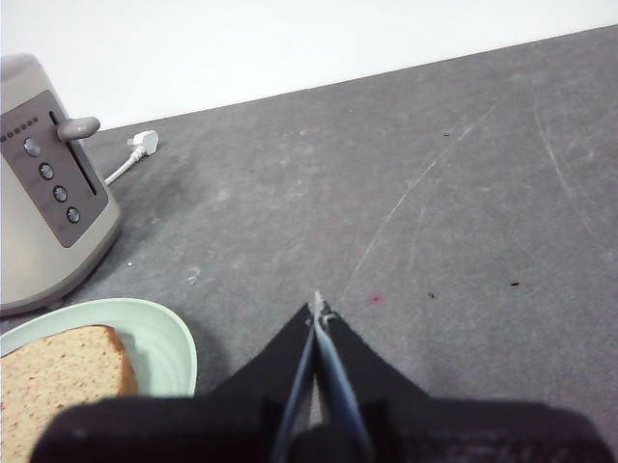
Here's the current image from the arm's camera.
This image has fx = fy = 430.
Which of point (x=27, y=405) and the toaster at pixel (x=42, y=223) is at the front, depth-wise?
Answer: Point (x=27, y=405)
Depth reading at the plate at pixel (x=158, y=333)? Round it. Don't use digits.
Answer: Thirty centimetres
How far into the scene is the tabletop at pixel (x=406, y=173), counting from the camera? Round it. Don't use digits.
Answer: Forty-three centimetres
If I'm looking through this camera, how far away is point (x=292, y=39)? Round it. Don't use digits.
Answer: Seventy-two centimetres
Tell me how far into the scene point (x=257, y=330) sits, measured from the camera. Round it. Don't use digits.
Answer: Thirty centimetres
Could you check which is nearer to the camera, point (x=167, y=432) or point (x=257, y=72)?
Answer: Point (x=167, y=432)
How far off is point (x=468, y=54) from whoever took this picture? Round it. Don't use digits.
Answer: Seventy-one centimetres
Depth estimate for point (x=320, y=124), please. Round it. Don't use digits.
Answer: Sixty centimetres
